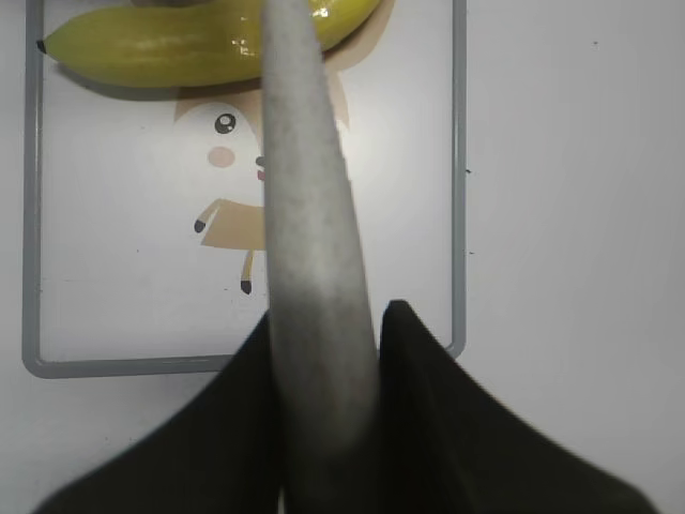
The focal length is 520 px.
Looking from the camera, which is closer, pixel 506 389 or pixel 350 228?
pixel 350 228

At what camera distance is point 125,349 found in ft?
0.87

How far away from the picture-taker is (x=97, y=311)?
0.27m

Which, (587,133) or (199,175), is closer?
(199,175)

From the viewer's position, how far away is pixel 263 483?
3.03 inches

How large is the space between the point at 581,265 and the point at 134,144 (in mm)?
255

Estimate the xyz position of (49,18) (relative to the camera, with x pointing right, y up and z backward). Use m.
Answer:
(-0.147, 0.109, -0.264)

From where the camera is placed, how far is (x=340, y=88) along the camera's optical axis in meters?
0.28

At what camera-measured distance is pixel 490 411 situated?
0.08m

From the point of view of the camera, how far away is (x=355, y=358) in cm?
8.7

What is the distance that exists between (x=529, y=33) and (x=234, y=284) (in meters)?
0.21

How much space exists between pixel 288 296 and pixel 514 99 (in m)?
0.25

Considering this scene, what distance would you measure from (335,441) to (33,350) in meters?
0.23

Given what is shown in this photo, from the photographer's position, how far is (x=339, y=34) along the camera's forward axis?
0.27m

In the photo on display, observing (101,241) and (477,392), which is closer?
(477,392)

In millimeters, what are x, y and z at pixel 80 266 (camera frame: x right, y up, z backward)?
(-132, -15, -264)

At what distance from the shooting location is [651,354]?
312 mm

